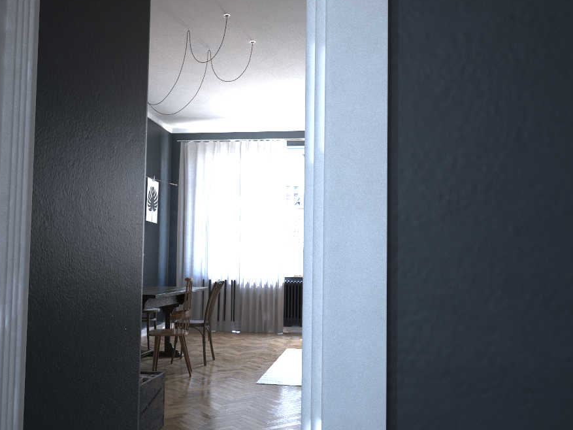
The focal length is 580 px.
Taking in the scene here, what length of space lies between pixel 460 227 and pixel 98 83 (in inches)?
82.4

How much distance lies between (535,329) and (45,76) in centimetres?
188

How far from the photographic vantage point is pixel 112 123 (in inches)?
101

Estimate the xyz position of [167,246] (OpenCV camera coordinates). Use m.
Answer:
(-1.79, 0.48, 8.66)

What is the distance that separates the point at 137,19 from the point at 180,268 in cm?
591

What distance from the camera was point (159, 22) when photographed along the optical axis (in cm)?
489

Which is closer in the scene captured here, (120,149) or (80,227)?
(80,227)

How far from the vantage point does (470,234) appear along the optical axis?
0.70 metres

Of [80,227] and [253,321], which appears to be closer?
[80,227]

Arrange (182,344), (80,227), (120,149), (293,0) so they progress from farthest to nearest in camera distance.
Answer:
(182,344) → (293,0) → (120,149) → (80,227)

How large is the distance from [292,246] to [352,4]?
26.2 ft

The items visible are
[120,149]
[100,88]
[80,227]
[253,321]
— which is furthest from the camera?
[253,321]

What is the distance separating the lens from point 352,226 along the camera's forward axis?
0.69m

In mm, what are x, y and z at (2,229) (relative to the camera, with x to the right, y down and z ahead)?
(-872, 45, 1759)

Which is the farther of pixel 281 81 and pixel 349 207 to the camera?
pixel 281 81

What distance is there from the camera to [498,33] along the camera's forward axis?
712mm

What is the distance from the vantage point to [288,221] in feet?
28.5

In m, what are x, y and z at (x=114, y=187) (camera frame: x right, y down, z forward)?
(-0.77, -0.12, 2.60)

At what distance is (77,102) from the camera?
7.41 feet

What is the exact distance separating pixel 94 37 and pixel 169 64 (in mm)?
3620

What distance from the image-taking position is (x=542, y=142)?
2.28ft

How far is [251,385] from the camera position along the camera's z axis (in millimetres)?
4677

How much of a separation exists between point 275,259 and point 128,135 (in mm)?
5612
